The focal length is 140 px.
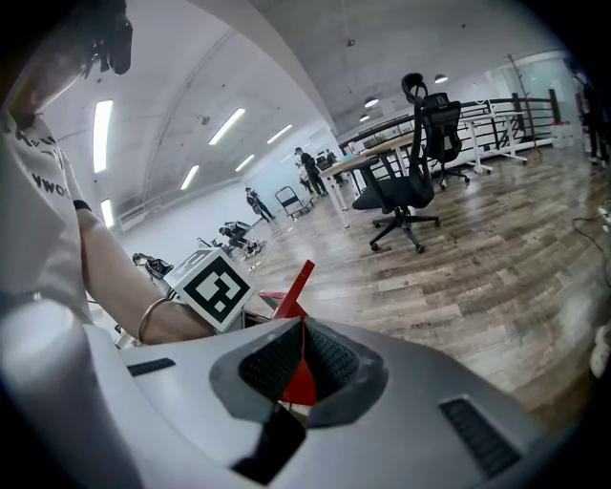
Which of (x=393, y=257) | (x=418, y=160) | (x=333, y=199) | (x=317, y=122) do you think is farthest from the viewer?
(x=317, y=122)

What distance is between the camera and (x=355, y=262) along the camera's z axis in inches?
49.26

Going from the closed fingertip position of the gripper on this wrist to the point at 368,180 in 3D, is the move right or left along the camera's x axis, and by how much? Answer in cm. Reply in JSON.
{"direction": "right", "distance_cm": 42.5}

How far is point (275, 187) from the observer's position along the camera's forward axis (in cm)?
571.2

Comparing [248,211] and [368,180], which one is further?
[248,211]

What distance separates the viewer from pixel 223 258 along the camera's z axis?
14.7 centimetres

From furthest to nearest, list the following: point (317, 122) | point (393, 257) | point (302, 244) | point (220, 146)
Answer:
point (317, 122)
point (220, 146)
point (302, 244)
point (393, 257)

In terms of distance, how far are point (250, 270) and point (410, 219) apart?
2.404m

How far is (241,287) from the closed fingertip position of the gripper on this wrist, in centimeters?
7.9

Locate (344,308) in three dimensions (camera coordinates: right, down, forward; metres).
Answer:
(0.274, 0.412, 0.927)

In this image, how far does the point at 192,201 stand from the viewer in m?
4.706

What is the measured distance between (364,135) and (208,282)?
2.637 m

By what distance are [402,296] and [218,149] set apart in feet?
20.143

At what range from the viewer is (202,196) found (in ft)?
16.388

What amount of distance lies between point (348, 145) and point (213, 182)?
5772 mm

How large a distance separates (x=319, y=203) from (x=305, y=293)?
3046mm

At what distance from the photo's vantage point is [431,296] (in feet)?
2.116

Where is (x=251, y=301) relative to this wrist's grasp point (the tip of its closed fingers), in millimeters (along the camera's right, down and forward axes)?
(-613, 570, 1496)

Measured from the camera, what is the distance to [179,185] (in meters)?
4.266

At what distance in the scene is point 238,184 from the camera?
19.920 feet

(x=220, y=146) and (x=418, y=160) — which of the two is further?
(x=220, y=146)

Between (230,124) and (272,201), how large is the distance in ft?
11.584

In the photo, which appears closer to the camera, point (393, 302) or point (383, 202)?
point (393, 302)

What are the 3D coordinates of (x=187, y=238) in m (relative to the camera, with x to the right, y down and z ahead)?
(-4.260, -0.382, 4.459)

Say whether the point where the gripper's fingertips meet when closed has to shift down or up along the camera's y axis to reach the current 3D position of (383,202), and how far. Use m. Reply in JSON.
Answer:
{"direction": "up", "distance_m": 0.361}

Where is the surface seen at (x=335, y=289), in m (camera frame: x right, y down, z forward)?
(0.251, 0.328, 1.113)

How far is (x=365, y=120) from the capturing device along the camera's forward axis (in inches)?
205.78
